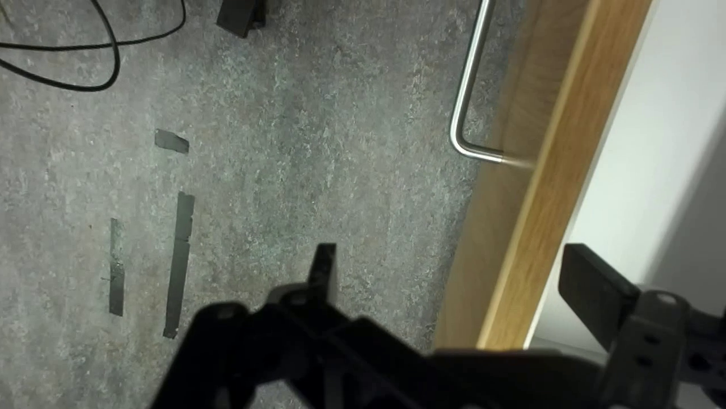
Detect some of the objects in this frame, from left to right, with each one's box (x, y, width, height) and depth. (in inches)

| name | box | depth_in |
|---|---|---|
| black tape strip | [109, 218, 16, 98] | 51.8 |
| black tape strip | [154, 129, 35, 25] | 44.6 |
| black tape strip | [163, 192, 32, 147] | 46.4 |
| wooden drawer | [434, 0, 217, 349] | 5.4 |

